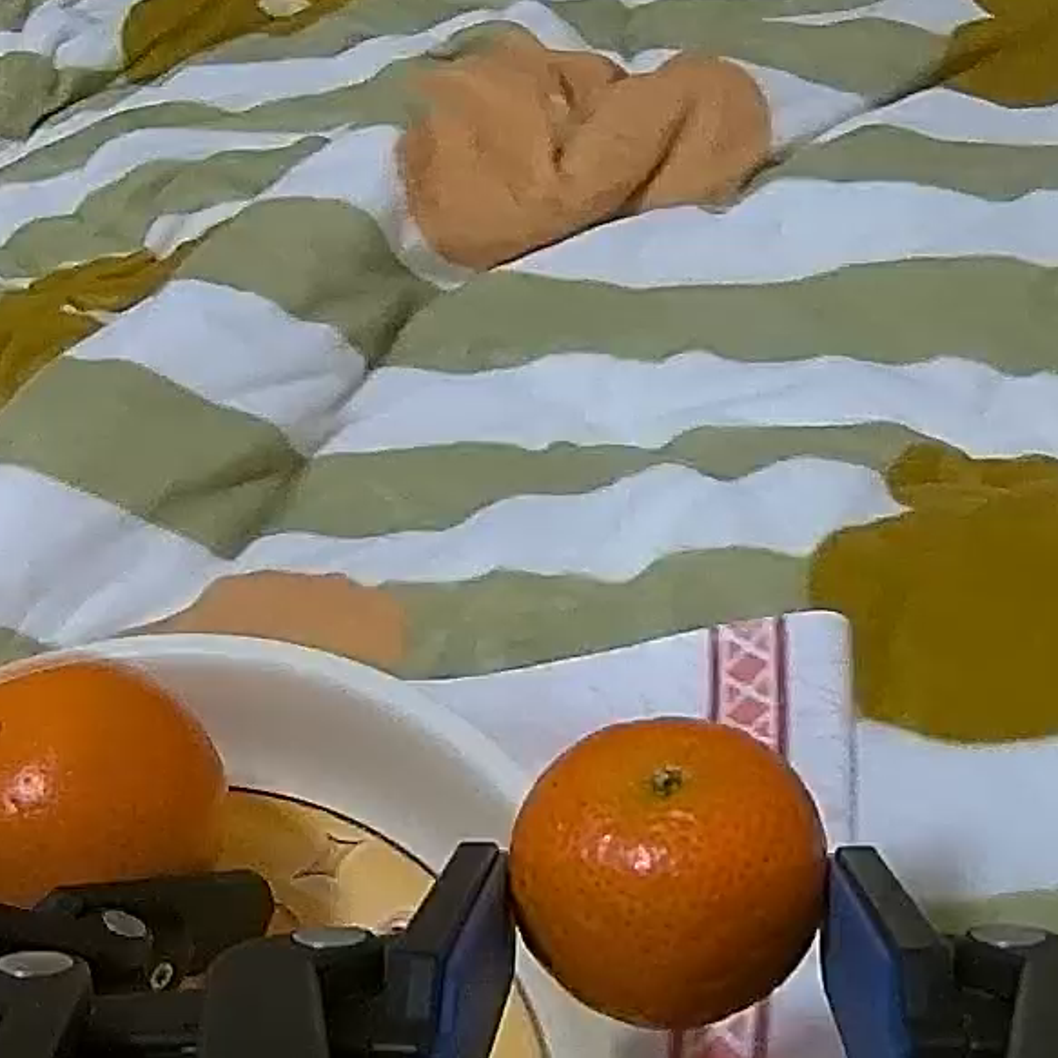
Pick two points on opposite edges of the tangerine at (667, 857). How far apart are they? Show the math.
Real size ≈ 3.2 cm
Edges: (667, 719), (667, 1028)
Apparent size = 1028 - 719 = 309 px
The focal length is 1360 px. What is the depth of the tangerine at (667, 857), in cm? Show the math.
Distance from the camera = focal length * real size / apparent size = 1360 * 3.2 / 309 = 14.1 cm
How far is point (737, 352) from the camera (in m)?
0.666
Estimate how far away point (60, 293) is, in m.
0.720
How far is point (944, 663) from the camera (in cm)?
41.6
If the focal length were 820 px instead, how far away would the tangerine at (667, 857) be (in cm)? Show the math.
Distance from the camera = focal length * real size / apparent size = 820 * 3.2 / 309 = 8.5 cm
